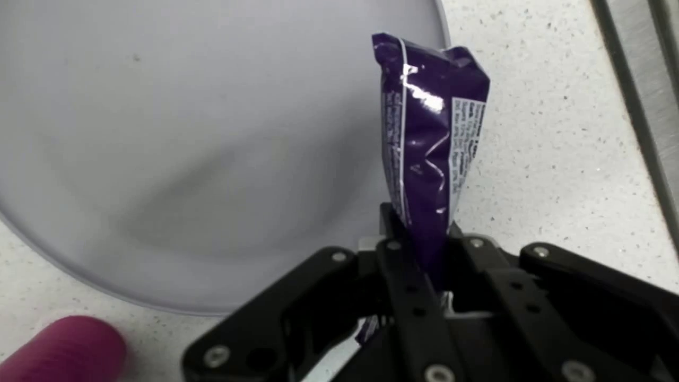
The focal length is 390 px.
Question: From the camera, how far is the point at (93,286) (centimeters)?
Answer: It's roughly 23.8cm from the lens.

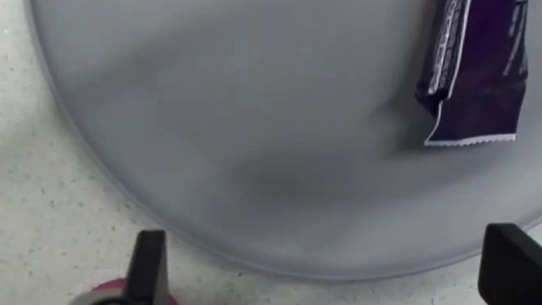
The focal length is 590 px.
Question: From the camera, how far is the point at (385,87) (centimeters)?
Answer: It's roughly 25.7cm from the lens.

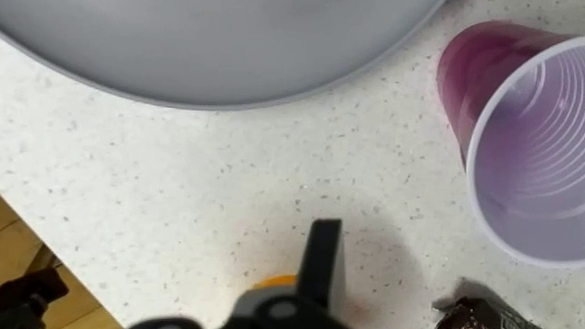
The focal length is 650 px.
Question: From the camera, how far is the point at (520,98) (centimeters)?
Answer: It's roughly 33.2cm from the lens.

